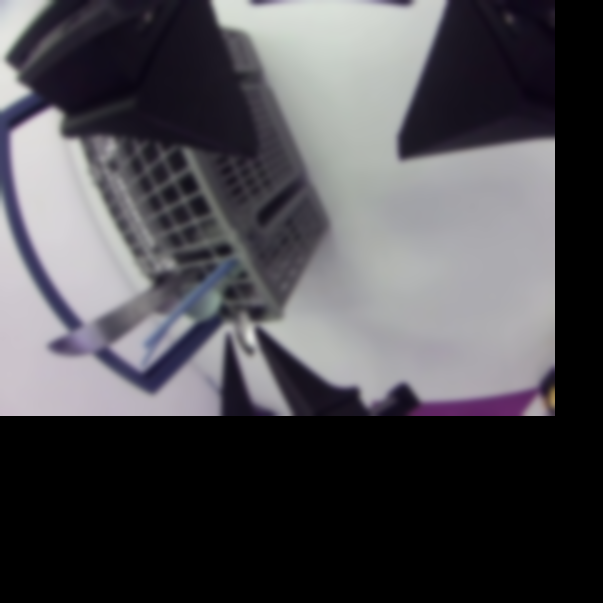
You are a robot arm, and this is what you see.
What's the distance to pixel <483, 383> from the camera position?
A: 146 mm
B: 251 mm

B

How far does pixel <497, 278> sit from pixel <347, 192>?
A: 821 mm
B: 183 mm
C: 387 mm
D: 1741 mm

B

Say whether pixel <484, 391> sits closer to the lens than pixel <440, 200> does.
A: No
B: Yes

A

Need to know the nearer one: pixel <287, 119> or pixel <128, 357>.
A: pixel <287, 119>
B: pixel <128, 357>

A

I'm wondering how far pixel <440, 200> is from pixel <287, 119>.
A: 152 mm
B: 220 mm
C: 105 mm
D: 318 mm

A

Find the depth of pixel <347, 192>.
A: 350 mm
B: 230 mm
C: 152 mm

B

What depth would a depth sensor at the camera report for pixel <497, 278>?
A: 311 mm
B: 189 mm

B

